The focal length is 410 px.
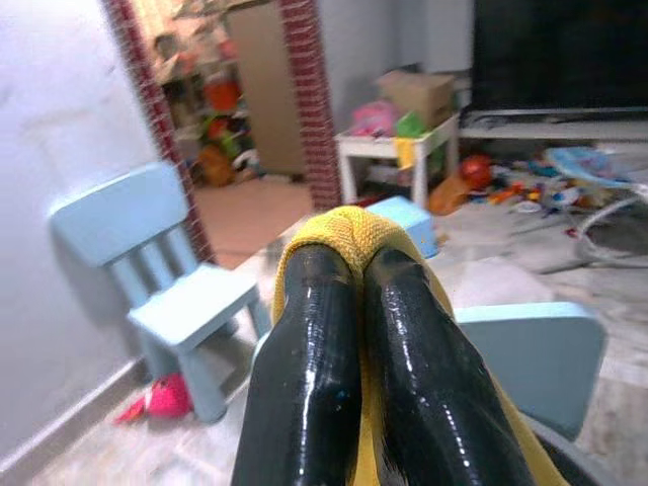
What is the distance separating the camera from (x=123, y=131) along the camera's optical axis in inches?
45.26

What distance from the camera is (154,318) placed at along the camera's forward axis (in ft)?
3.635

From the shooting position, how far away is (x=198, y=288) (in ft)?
3.942

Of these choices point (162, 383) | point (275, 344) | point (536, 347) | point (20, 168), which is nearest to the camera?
point (275, 344)

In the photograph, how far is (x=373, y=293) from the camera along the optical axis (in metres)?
0.075

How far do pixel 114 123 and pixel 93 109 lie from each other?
0.062m

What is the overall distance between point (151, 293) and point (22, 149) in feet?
1.606

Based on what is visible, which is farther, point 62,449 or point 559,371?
point 62,449

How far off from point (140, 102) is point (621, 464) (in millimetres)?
1480

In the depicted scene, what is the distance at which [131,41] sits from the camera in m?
1.100

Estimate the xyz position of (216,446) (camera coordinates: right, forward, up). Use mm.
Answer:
(-287, 1069, -532)

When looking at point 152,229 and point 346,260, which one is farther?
point 152,229

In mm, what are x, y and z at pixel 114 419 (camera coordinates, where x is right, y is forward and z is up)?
(-603, 1169, -507)

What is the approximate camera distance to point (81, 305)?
110.5cm

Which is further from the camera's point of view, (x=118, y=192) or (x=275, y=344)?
(x=118, y=192)

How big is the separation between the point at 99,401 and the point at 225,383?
1.130 feet

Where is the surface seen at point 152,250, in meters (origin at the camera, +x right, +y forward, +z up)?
(-0.503, 1.192, -0.026)

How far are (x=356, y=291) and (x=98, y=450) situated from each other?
129.8 centimetres

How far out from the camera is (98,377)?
3.815 ft

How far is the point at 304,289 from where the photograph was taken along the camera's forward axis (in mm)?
73

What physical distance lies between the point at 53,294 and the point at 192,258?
0.377 meters

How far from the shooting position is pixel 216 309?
1.099 meters

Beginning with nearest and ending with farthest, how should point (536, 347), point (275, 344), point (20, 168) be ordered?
point (275, 344) → point (536, 347) → point (20, 168)
